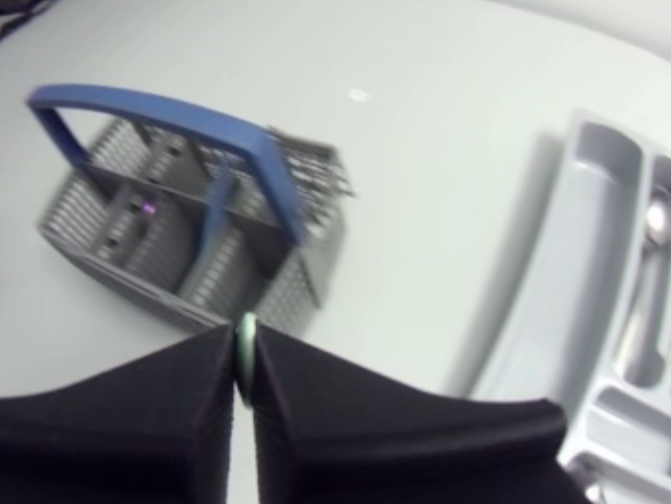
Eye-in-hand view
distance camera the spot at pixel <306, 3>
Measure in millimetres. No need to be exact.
approx. 613 millimeters
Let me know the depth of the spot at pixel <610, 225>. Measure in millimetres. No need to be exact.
approx. 394 millimeters
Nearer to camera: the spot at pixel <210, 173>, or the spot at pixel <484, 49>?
the spot at pixel <210, 173>
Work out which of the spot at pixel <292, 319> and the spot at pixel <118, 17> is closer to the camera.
the spot at pixel <292, 319>
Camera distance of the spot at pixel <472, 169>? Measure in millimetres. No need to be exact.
approx. 442 millimeters
